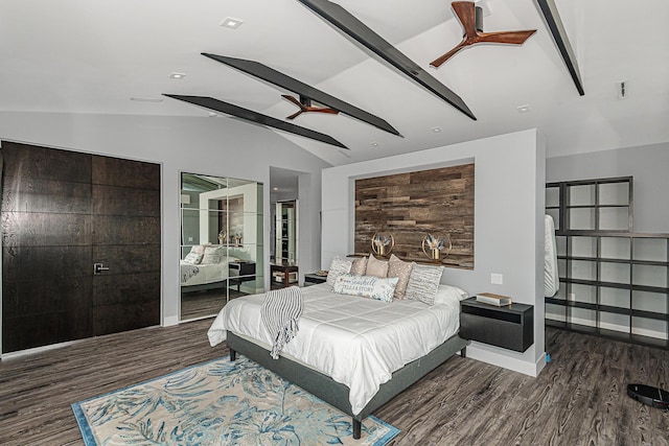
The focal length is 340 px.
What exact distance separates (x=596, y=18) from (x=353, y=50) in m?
2.02

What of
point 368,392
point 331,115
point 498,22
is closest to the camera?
point 368,392

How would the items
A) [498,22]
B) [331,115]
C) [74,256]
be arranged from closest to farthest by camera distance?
[498,22] → [74,256] → [331,115]

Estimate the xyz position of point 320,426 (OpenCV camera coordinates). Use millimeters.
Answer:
(-107, 1544, 2549)

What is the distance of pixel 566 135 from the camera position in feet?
15.2

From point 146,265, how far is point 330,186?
3.13 m

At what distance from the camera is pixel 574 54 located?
3107 mm

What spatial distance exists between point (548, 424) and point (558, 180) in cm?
395

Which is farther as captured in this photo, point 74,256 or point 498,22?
point 74,256

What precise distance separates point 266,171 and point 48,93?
3.31 m

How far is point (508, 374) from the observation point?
3.51 meters

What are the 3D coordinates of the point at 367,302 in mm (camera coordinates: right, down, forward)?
(367, 886, 3756)

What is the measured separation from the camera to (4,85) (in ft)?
10.5

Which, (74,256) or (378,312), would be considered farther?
(74,256)

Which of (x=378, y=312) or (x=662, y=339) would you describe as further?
(x=662, y=339)

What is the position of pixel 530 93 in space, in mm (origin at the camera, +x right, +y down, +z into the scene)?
(2218, -1467, 3809)

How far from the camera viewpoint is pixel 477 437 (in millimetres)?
2451

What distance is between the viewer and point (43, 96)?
3637mm

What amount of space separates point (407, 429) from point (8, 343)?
4.51 meters

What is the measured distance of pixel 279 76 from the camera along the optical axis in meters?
3.66

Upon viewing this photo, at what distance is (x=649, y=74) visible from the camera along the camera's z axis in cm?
329

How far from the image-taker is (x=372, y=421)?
2619 millimetres

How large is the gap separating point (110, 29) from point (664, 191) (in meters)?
6.35
